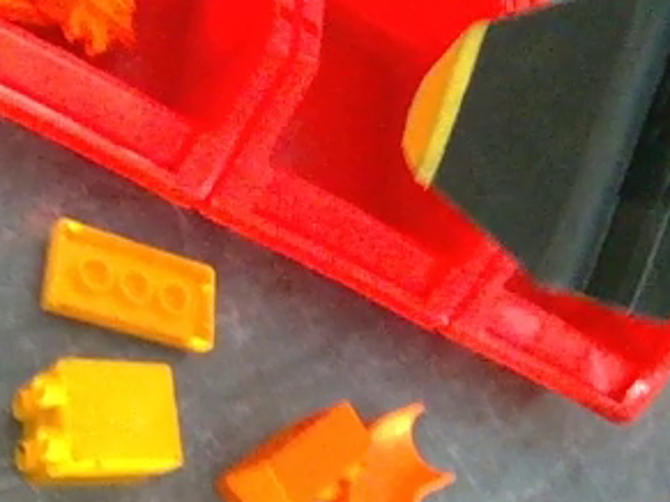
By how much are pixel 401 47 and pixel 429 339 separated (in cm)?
15.4

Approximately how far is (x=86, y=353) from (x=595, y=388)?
24.0 cm

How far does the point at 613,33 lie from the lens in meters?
0.174

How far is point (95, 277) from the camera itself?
30.7 centimetres

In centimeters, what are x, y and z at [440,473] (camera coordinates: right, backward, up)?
(4.0, -37.3, -8.8)

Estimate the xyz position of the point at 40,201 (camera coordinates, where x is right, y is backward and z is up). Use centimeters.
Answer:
(-10.6, -31.4, 1.8)

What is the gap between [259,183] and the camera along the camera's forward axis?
1.078 feet

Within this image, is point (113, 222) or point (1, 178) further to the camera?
point (113, 222)

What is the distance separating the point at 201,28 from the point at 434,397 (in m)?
0.189

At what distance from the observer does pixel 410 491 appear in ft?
1.170

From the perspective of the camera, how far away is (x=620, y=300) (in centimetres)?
17.3

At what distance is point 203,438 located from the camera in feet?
1.055

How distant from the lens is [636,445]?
502mm

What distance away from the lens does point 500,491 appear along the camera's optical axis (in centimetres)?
41.7

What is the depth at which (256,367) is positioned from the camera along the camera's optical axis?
35.2cm

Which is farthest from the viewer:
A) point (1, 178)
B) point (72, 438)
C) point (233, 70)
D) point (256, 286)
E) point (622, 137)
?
point (256, 286)

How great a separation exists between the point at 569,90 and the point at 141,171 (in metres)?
0.173

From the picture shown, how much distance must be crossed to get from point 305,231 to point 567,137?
180 millimetres

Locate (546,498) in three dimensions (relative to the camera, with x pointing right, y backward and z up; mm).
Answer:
(94, -436, -112)

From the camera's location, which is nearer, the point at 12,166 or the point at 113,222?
the point at 12,166

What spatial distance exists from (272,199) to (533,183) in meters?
0.168

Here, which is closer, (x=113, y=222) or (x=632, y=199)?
(x=632, y=199)

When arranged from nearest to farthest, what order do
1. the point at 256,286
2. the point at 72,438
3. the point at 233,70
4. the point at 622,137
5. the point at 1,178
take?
the point at 622,137, the point at 72,438, the point at 1,178, the point at 233,70, the point at 256,286
